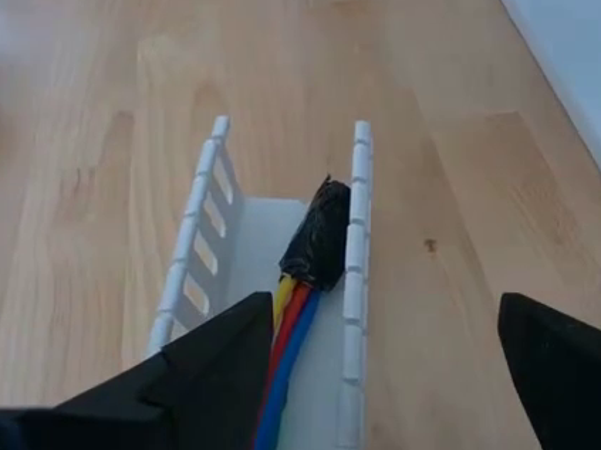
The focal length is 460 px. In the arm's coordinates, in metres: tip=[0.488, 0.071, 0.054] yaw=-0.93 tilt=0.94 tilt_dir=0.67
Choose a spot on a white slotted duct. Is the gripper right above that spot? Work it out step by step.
White slotted duct: at (357, 215)
Where the gripper would land: (390, 373)
Offset right in the image ≈ -0.009 m
Offset up in the image ≈ 0.028 m
Image right, in the arm's axes = (cos(yaw), sin(yaw)) = (cos(-0.93), sin(-0.93)) = (0.598, -0.802)
Image up, in the arm's axes = (-sin(yaw), cos(yaw)) = (0.802, 0.598)
Move = offset right * image right + offset up * image up = -0.009 * (0.598, -0.802) + 0.028 * (0.802, 0.598) = (0.017, 0.024) m
Goal = tip + move = (0.488, 0.071) + (0.017, 0.024) = (0.505, 0.095) m
Length of the move = sqrt(0.017^2 + 0.024^2) = 0.029 m
Lined up (within 0.02 m)? 0.029 >= 0.02, so no
